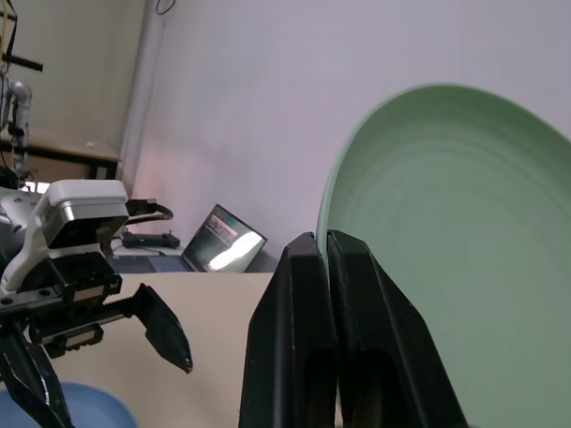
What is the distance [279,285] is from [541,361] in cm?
12.4

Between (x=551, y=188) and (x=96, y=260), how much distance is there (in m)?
0.269

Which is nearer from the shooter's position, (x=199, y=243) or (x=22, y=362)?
(x=22, y=362)

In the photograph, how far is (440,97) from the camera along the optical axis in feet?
0.475

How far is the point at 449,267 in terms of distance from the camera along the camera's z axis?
0.144 m

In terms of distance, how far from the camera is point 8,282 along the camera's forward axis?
24.0cm

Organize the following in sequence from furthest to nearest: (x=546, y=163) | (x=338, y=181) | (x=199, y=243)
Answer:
(x=199, y=243) > (x=546, y=163) > (x=338, y=181)

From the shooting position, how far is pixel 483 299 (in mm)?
145

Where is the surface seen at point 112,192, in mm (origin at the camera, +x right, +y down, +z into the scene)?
(-109, -14, 232)

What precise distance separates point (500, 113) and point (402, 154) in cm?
5.2

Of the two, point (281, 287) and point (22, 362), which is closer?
point (281, 287)

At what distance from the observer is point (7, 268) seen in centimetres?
24.1

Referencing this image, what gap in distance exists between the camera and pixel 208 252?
1.055 metres

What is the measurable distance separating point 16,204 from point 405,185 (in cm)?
28.3

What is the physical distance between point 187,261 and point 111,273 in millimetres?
858

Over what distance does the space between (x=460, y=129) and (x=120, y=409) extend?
40.5 centimetres

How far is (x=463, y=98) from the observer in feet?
0.489

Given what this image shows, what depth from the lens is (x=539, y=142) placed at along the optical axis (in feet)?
0.534

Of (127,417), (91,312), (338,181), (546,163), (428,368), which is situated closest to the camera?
(428,368)

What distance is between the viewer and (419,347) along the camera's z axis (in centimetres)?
6.4

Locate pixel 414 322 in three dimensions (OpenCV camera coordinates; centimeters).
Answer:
(2.4, 2.0, 6.8)

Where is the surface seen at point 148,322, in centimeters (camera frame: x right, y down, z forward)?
(-10.0, 8.0, 27.0)

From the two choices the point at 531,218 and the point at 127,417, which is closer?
the point at 531,218
